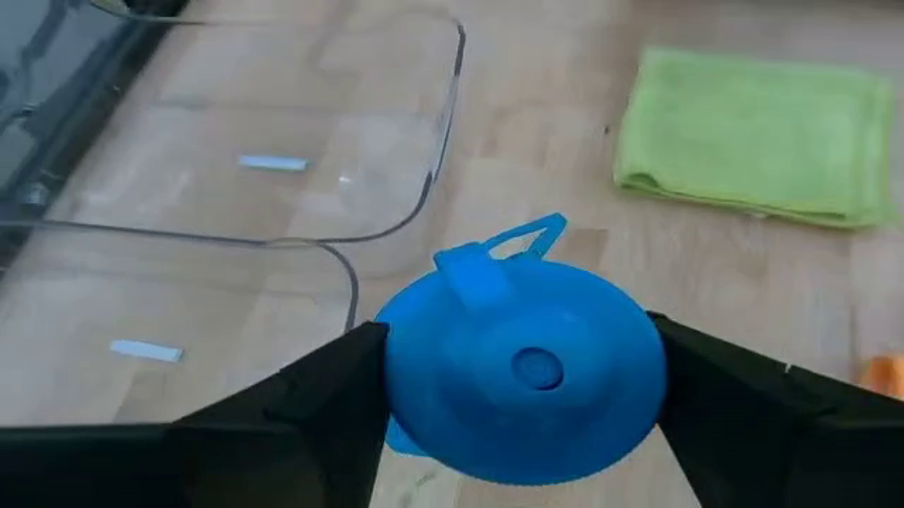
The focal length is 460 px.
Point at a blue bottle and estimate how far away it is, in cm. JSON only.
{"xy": [526, 357], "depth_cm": 8.0}
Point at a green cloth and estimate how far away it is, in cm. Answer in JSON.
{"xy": [754, 136], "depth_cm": 29.6}
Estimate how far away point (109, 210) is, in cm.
29.3
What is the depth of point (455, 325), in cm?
8.5
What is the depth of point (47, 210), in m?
0.292
